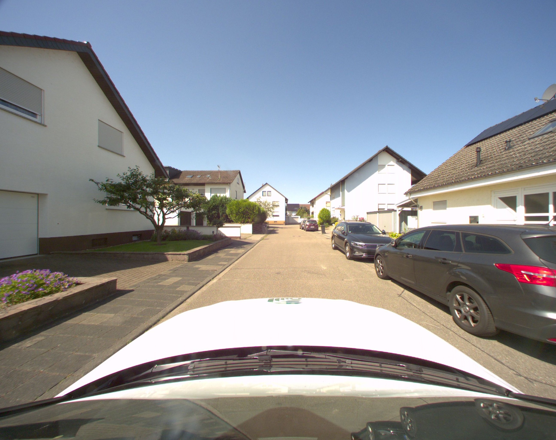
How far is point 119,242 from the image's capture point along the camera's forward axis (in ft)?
34.9

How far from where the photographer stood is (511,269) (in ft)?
7.92

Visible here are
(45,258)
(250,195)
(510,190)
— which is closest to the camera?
(45,258)

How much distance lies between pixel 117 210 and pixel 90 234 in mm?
1785

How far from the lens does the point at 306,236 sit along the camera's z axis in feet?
65.9

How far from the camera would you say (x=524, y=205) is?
7963mm

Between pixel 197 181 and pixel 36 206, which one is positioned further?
pixel 197 181

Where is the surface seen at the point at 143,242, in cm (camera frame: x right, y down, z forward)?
(-766, 126, 1149)

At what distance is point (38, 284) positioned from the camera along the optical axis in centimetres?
335

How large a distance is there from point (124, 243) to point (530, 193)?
59.2 ft

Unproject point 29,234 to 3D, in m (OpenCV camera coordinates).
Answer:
(-8.73, 0.54, 7.19)

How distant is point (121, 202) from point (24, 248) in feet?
10.2

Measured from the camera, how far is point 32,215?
7290mm

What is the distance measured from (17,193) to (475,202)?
18.2m

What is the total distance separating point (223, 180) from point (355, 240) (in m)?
29.5

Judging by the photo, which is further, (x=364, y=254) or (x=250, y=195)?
(x=250, y=195)

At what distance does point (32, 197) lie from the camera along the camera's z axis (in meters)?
7.27

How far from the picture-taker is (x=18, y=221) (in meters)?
6.88

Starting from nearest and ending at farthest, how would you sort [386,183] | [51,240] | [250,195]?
[51,240], [386,183], [250,195]

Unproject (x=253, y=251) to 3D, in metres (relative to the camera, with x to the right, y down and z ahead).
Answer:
(-1.38, 1.60, 10.25)

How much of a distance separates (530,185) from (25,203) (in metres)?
18.0

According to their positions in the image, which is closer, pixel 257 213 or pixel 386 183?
pixel 257 213

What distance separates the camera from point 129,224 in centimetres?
1135
